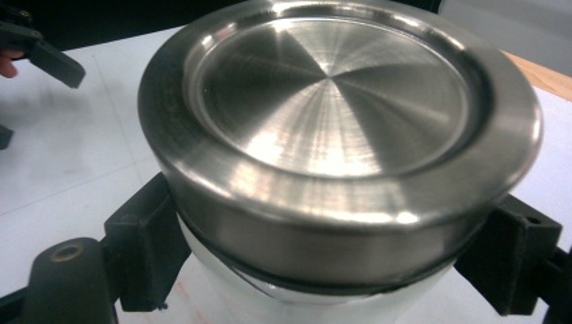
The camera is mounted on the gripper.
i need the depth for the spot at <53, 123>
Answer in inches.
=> about 11.1 in
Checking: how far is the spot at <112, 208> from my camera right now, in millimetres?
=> about 214 mm
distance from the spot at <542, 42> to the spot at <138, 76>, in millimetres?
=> about 1746 mm
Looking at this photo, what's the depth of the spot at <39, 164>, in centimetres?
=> about 24.5 cm
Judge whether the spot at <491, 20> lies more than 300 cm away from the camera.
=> no
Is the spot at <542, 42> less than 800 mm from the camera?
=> no
